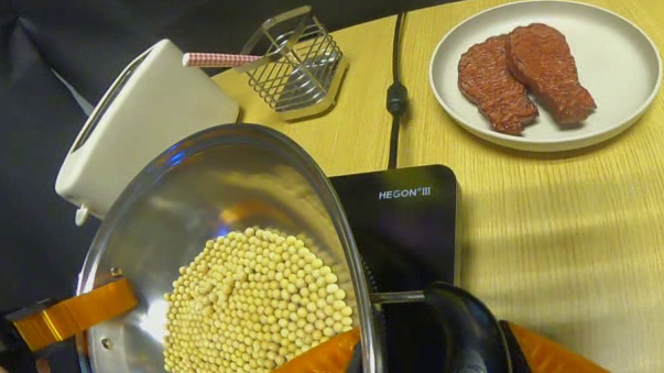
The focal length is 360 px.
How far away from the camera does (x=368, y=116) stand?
13.54 inches

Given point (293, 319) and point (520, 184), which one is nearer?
point (293, 319)

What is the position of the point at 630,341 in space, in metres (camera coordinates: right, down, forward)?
(0.165, 0.109, 0.132)

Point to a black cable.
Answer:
(394, 92)

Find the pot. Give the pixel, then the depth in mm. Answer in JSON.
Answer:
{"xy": [215, 187], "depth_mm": 240}

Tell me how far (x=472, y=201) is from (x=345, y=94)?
0.211 metres

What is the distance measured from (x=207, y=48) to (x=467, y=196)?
1.759 feet

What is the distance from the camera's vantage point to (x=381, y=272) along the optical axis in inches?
7.33

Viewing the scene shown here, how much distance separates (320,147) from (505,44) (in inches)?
8.28

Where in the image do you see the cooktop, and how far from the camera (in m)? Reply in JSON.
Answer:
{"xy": [405, 219], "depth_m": 0.196}

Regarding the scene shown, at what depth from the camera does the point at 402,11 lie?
432 mm

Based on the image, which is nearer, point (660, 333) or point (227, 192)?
point (660, 333)

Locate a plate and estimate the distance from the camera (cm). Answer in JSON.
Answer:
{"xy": [627, 54], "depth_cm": 21.3}

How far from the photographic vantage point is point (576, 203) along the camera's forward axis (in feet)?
0.645

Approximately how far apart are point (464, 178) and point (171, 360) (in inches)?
11.49

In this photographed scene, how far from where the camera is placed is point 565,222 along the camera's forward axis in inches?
7.69

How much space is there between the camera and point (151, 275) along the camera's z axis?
0.864ft

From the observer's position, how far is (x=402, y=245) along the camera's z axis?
18.9 cm

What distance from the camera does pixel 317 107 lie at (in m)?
0.372

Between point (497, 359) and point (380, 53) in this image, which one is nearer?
point (497, 359)

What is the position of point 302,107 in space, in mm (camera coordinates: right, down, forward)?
(-36, -97, 378)
